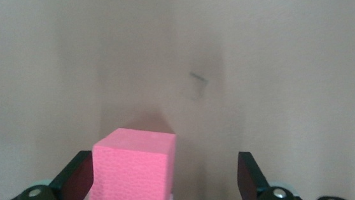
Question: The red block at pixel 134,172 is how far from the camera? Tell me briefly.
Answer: Depth: 17.2 cm.

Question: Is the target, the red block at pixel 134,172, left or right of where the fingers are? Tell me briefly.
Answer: Left, no doubt.

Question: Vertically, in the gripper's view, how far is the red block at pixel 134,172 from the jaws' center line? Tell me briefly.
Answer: 0.8 cm down in the tool frame.

